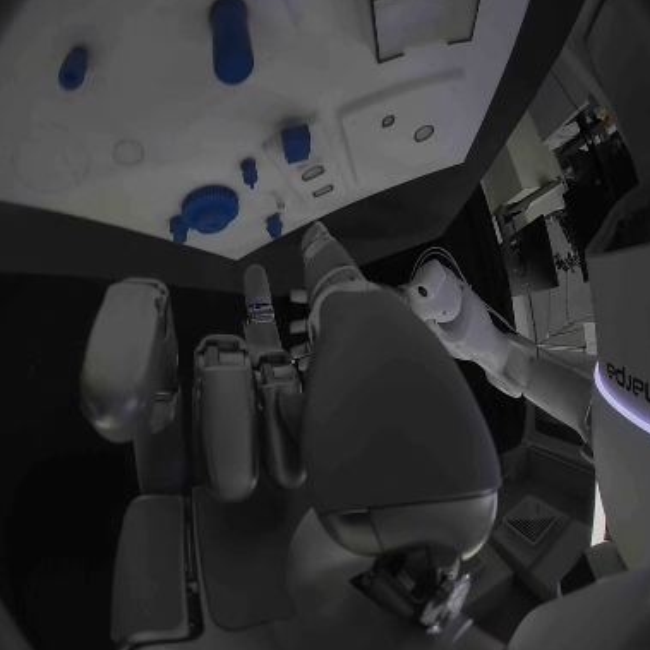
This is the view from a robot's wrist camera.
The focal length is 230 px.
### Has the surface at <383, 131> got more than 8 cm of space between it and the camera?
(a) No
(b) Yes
(b)

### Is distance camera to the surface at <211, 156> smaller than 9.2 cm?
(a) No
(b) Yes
(a)

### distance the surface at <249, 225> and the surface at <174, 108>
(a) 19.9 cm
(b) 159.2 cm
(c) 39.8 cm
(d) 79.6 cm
(a)

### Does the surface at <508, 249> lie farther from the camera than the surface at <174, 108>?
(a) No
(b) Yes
(b)

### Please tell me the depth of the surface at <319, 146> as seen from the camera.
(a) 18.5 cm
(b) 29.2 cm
(a)

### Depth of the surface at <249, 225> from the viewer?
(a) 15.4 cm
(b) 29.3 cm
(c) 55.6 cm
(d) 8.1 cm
(b)

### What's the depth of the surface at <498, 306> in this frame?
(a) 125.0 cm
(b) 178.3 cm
(a)

